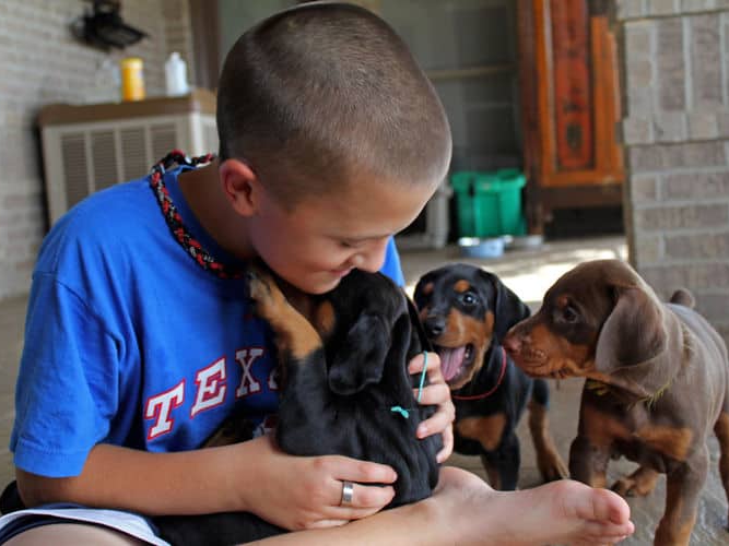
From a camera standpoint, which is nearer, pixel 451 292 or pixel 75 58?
pixel 451 292

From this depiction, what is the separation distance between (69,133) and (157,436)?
498 cm

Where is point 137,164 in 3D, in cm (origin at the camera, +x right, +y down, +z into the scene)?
(-164, -78, 589)

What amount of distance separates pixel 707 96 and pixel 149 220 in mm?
2778

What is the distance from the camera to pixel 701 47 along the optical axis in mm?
3351

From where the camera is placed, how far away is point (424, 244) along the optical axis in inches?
294

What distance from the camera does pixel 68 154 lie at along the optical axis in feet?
19.1

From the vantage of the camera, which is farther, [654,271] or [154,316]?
[654,271]

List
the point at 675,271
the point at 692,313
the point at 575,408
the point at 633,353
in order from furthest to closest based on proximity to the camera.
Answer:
the point at 675,271
the point at 575,408
the point at 692,313
the point at 633,353

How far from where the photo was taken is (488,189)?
7.29 m

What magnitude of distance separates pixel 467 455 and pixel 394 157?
3.76 ft

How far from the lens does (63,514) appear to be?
3.74ft

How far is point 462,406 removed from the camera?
1.88 meters

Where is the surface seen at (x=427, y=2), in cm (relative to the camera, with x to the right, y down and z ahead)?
(62, -267, 812)

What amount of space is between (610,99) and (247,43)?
631 cm

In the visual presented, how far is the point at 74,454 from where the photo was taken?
1162 millimetres

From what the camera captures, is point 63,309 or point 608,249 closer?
point 63,309

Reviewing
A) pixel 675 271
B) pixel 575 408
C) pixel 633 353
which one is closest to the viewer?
pixel 633 353

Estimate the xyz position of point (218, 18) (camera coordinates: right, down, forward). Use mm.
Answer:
(-1483, -2584, 8284)

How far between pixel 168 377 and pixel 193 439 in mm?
125

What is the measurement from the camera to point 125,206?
1294 millimetres

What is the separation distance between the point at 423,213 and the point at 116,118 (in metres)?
3.08

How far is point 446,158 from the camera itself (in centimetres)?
119
